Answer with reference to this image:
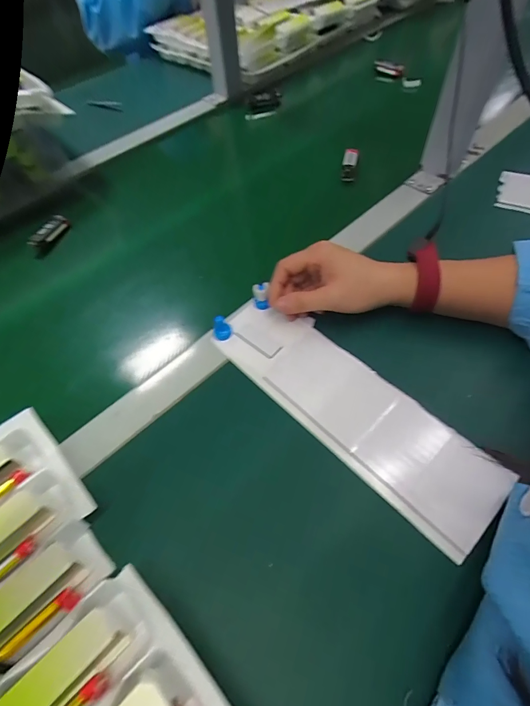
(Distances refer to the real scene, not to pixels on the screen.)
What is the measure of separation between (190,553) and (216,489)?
4.7 centimetres

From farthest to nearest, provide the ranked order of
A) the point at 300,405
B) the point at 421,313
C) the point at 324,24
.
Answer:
the point at 324,24 > the point at 421,313 > the point at 300,405

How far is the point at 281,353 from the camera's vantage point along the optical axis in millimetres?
332

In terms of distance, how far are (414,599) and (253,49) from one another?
948 mm

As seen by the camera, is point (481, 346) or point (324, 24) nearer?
point (481, 346)

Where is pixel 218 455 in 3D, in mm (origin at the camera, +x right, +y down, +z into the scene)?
(-38, 85, 290)

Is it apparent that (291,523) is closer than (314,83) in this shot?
Yes

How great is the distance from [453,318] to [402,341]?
5.5 cm

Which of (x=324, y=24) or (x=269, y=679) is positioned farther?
(x=324, y=24)

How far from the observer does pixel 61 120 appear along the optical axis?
49.7cm

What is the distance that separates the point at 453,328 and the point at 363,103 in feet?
2.127

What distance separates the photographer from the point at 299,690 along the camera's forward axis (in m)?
0.202

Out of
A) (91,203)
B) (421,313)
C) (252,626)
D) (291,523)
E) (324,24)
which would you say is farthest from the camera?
(324,24)

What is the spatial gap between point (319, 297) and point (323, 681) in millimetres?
271

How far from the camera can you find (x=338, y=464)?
0.914ft

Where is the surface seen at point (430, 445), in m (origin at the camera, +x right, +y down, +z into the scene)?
(0.130, 0.073, 0.276)

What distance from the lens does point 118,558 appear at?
0.243 metres

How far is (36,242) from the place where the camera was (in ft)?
1.509

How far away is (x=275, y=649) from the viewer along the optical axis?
0.709ft

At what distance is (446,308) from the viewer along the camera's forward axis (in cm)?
32.6

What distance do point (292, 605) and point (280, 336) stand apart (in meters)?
0.217

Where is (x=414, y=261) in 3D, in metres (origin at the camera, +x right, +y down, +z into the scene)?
(0.138, -0.085, 0.324)

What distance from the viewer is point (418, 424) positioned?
284mm
